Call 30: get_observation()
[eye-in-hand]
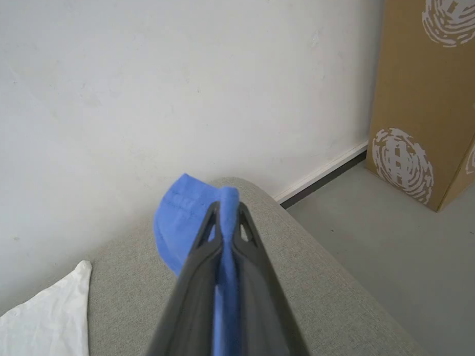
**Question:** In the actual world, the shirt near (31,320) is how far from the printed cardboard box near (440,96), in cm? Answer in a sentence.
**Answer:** The direct distance between the shirt near (31,320) and the printed cardboard box near (440,96) works out to 84.8 cm.

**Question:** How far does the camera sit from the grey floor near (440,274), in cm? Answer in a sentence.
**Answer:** The camera depth at the grey floor near (440,274) is 58.5 cm.

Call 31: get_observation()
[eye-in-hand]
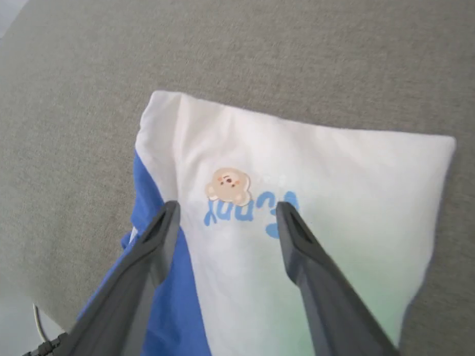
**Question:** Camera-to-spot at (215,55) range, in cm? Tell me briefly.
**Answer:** The spot at (215,55) sits 22.2 cm from the camera.

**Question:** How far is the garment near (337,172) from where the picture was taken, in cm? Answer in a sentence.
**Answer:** From the viewpoint of this photo, the garment near (337,172) is 14.2 cm away.

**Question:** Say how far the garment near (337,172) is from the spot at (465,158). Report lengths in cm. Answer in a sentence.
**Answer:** Taking depth into account, the garment near (337,172) and the spot at (465,158) are 7.7 cm apart.

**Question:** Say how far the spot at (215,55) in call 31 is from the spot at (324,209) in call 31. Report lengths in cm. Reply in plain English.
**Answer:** Straight-line distance, the spot at (215,55) in call 31 to the spot at (324,209) in call 31: 16.6 cm.

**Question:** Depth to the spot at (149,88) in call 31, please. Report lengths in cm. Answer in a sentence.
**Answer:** The camera depth at the spot at (149,88) in call 31 is 23.2 cm.

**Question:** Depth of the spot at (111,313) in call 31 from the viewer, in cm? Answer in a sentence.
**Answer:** The distance from the camera to the spot at (111,313) in call 31 is 6.1 cm.

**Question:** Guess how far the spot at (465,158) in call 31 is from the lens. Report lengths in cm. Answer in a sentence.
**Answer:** The depth of the spot at (465,158) in call 31 is 14.6 cm.

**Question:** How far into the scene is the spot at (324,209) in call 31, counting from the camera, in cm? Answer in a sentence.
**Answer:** The depth of the spot at (324,209) in call 31 is 13.8 cm.

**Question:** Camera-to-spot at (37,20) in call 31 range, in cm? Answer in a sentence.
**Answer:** The estimated depth of the spot at (37,20) in call 31 from the camera is 38.0 cm.

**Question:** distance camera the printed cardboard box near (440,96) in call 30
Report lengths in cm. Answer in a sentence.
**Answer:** Seen from the camera, the printed cardboard box near (440,96) in call 30 lies at a depth of 51.7 cm.

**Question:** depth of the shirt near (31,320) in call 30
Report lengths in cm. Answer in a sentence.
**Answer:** In camera coordinates, the shirt near (31,320) in call 30 has a depth of 36.6 cm.

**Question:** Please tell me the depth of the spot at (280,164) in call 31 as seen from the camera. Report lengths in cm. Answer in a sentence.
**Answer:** The estimated depth of the spot at (280,164) in call 31 from the camera is 14.6 cm.

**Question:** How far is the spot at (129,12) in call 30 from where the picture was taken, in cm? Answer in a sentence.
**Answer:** From the lens, the spot at (129,12) in call 30 is about 36.5 cm away.

